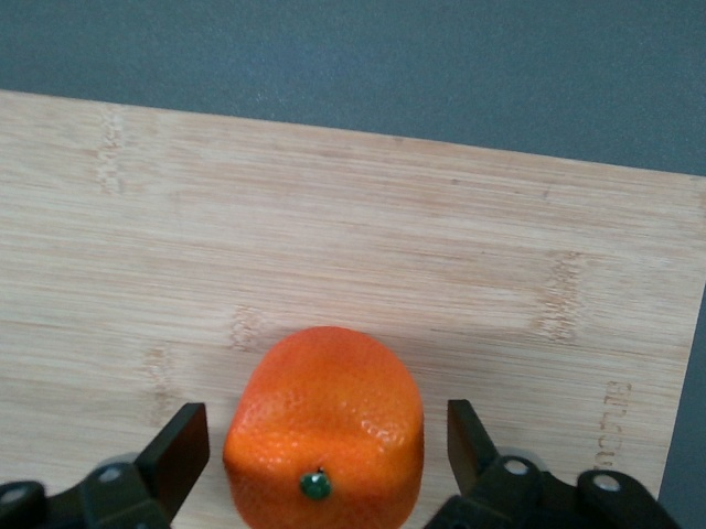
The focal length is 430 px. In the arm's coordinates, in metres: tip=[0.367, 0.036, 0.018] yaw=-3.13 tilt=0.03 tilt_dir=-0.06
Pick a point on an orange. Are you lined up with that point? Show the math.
Orange: at (324, 446)
Spot straight below the gripper: (329, 430)
Gap right in the image ≈ 0.003 m
Gap up in the image ≈ 0.016 m (as if seen from straight overhead; perspective puts the point's pixel below the landing spot)
Image right, in the arm's axes = (cos(yaw), sin(yaw)) = (cos(-3.13), sin(-3.13)) = (-1.000, -0.012)
Image up, in the arm's axes = (-sin(yaw), cos(yaw)) = (0.012, -1.000)
Move = gap right * image right + gap up * image up = 0.003 * (-1.000, -0.012) + 0.016 * (0.012, -1.000) = (-0.003, -0.016) m
Goal = tip + move = (0.367, 0.036) + (-0.003, -0.016) = (0.364, 0.020) m
Distance to move = sqrt((-0.003)^2 + (-0.016)^2) = 0.016 m
Lined up (within 0.02 m)? 0.016 < 0.02, so yes
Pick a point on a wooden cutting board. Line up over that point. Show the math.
Wooden cutting board: at (172, 241)
Spot straight below the gripper: (329, 430)
Gap right in the image ≈ -0.062 m
Gap up in the image ≈ 0.074 m
Image right, in the arm's axes = (cos(yaw), sin(yaw)) = (cos(-3.13), sin(-3.13)) = (-1.000, -0.012)
Image up, in the arm's axes = (-sin(yaw), cos(yaw)) = (0.012, -1.000)
Move = gap right * image right + gap up * image up = -0.062 * (-1.000, -0.012) + 0.074 * (0.012, -1.000) = (0.063, -0.073) m
Goal = tip + move = (0.367, 0.036) + (0.063, -0.073) = (0.430, -0.037) m
Distance to move = sqrt(0.063^2 + (-0.073)^2) = 0.096 m
Lined up to begin with (within 0.02 m)? 0.096 >= 0.02, so no
